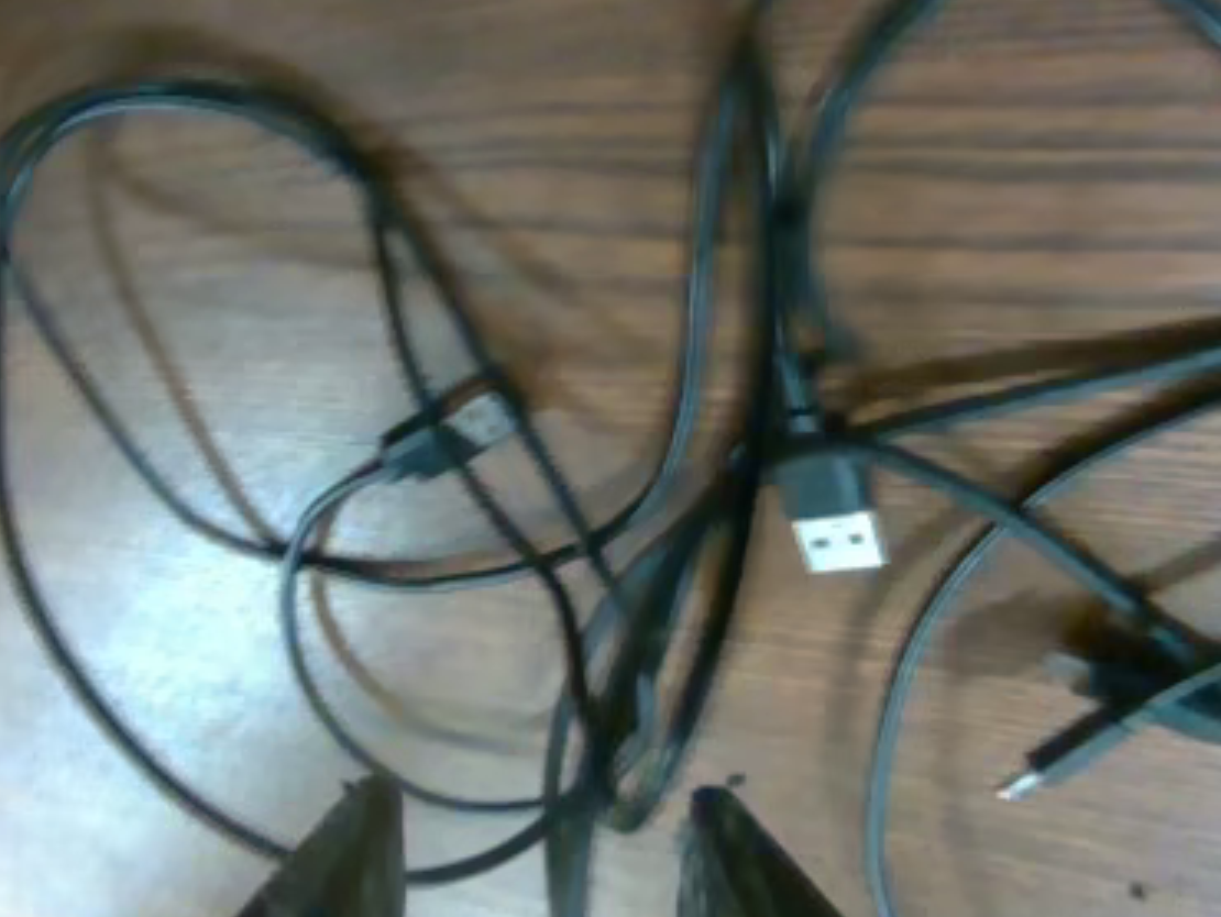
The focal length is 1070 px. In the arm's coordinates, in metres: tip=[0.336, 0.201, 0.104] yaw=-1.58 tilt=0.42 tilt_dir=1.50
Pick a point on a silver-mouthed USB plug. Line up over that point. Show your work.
Silver-mouthed USB plug: pixel (833, 539)
Spot straight below the gripper: (812, 417)
Error right in the image ≈ 0.005 m
Error up in the image ≈ -0.023 m
Image right, in the arm's axes = (cos(yaw), sin(yaw)) = (cos(-1.58), sin(-1.58)) = (-0.009, -1.000)
Image up, in the arm's axes = (-sin(yaw), cos(yaw)) = (1.000, -0.009)
Move = error right * image right + error up * image up = 0.005 * (-0.009, -1.000) + (-0.023) * (1.000, -0.009) = (-0.023, -0.005) m
Target = tip + move = (0.336, 0.201) + (-0.023, -0.005) = (0.313, 0.196) m
Length of the move = sqrt((-0.023)^2 + (-0.005)^2) = 0.024 m
Lined up before moving (within 0.02 m)? 0.024 >= 0.02, so no
